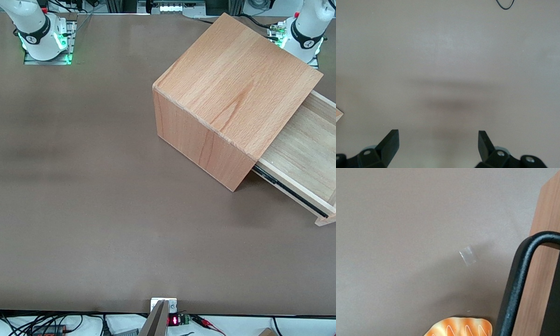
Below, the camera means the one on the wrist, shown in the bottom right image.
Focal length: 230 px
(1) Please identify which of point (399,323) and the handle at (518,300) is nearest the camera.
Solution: The nearer one is the handle at (518,300).
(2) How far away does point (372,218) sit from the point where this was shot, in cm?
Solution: Approximately 40.8 centimetres.
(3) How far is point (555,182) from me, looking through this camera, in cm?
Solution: Close to 22.4 centimetres.
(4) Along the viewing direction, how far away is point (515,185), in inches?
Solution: Its depth is about 16.6 inches.
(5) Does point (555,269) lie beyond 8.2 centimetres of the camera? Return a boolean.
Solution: true
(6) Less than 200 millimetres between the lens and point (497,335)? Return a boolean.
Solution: true
